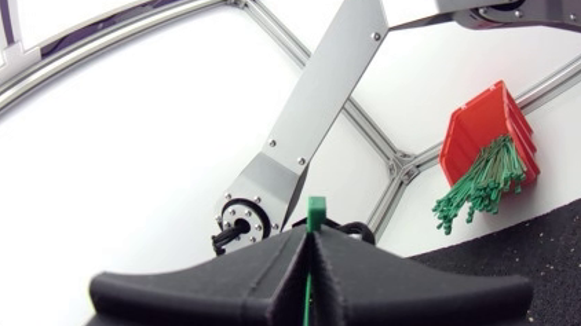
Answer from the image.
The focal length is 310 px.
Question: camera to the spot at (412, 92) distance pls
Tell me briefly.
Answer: The depth at the spot at (412, 92) is 29.8 in.

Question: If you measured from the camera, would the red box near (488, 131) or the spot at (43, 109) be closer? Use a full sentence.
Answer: Of the red box near (488, 131) and the spot at (43, 109), the shallower in depth is the spot at (43, 109).

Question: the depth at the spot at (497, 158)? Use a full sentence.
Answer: From where the picture was taken, the spot at (497, 158) is about 17.6 in away.

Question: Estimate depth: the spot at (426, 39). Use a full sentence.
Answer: In this image, the depth of the spot at (426, 39) is roughly 25.7 in.

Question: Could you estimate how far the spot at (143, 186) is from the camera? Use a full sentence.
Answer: The distance between the camera and the spot at (143, 186) comes out to 21.6 in.

